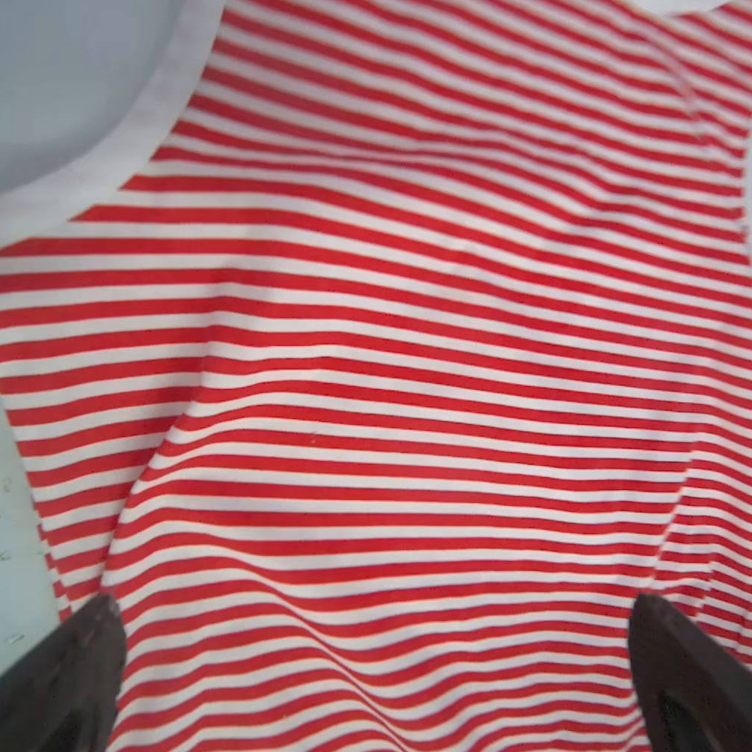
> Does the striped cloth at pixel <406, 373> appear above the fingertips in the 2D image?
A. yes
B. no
A
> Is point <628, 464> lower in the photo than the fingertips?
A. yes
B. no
B
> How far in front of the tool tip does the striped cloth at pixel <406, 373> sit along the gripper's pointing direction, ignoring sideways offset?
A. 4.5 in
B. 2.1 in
A
